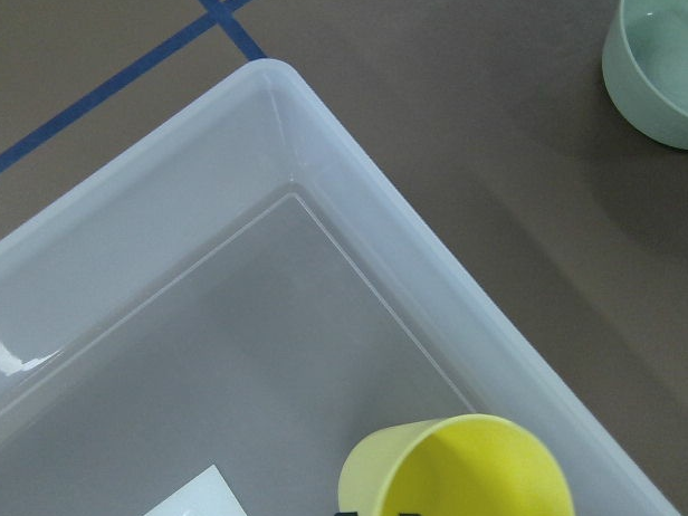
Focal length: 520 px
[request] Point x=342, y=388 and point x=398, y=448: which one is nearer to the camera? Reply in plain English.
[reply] It's point x=398, y=448.
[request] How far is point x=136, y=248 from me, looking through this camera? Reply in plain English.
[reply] That's 241 millimetres.
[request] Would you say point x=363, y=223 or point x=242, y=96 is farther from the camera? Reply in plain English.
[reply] Point x=363, y=223 is deeper.
